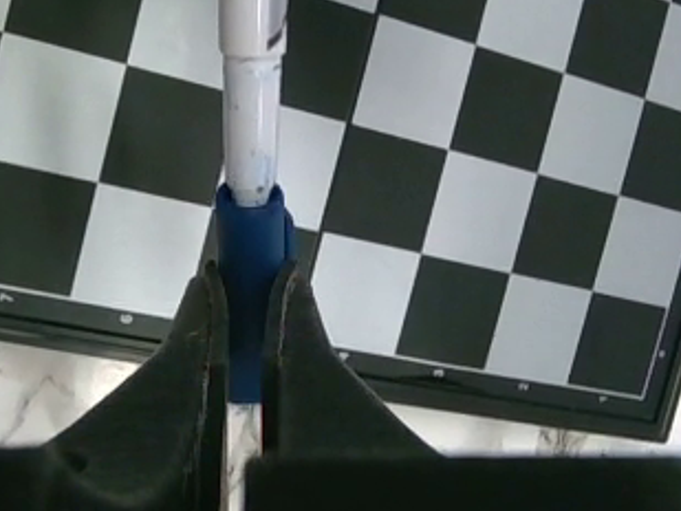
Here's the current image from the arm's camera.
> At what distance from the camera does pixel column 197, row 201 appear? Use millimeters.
262 millimeters
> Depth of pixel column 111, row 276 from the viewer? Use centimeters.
25.7 centimeters
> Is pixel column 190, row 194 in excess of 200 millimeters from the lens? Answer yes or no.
yes
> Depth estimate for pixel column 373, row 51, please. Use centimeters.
27.2 centimeters
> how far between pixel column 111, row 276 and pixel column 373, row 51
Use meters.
0.107 meters
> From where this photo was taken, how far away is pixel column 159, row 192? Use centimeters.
25.7 centimeters
